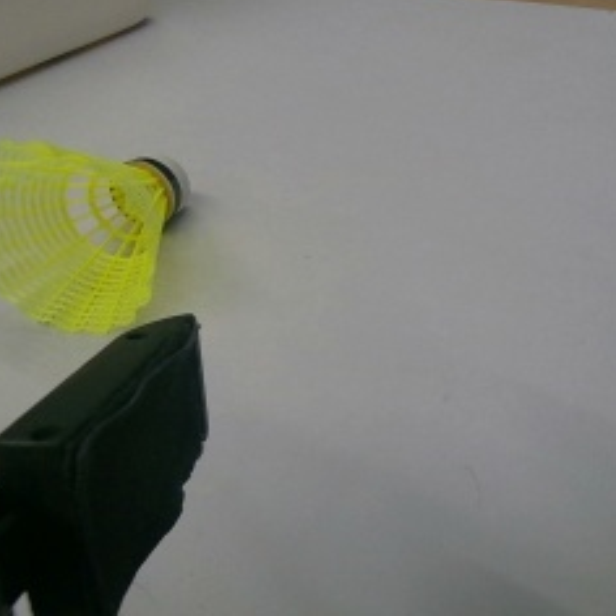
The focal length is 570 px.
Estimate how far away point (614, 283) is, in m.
0.192
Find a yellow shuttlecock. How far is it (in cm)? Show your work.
Location: (66, 212)
Opposite edges: (53, 326), (76, 152)
Apparent size = √((76 - 53)² + (326 - 152)²) = 176 px
Real size ≈ 5.9 cm
Depth = focal length × real size / apparent size = 570 × 5.9 / 176 = 19.1 cm
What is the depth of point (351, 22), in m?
0.409
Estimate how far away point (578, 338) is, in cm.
17.5
